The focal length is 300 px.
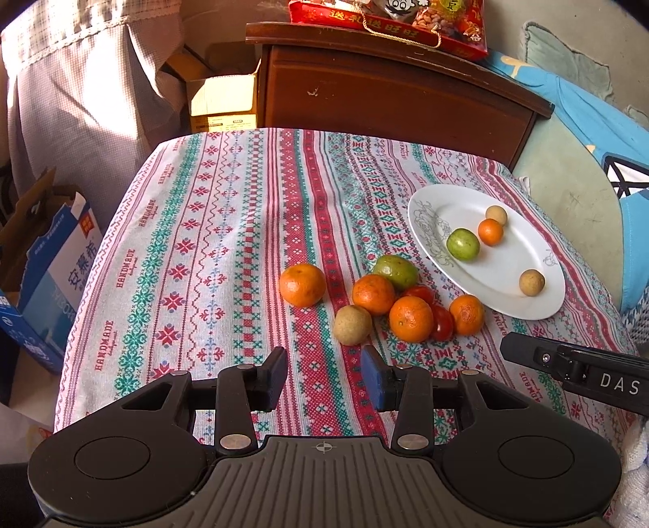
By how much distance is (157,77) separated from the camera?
356 millimetres

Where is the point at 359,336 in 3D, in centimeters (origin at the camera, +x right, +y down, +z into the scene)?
(2.2, 3.6, 19.1)

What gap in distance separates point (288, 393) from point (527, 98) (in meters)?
0.523

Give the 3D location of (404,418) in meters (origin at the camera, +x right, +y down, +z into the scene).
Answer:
(0.020, 0.035, 0.070)

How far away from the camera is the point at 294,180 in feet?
1.065

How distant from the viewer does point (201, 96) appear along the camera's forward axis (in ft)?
1.429

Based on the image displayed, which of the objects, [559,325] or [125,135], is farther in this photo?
[125,135]

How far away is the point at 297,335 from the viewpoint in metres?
0.203

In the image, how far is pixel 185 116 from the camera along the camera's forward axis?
0.478 m

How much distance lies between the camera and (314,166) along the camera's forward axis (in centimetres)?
34.8

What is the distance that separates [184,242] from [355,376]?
17.8 cm

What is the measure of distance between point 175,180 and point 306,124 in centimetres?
20.2

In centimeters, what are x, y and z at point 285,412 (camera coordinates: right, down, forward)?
(-2.4, 7.8, 16.6)

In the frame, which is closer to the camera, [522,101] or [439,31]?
[522,101]

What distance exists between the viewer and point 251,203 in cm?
28.8

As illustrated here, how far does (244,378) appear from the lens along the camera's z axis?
0.096 m

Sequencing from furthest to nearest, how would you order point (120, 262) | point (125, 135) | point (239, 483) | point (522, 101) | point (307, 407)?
point (125, 135), point (522, 101), point (120, 262), point (307, 407), point (239, 483)

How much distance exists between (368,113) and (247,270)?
30.3cm

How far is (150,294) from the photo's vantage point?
0.201 meters

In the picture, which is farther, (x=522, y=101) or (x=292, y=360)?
(x=522, y=101)

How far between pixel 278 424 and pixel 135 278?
6.27 inches

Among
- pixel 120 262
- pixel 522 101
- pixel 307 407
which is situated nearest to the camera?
pixel 307 407

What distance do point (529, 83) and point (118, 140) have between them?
29.33 inches
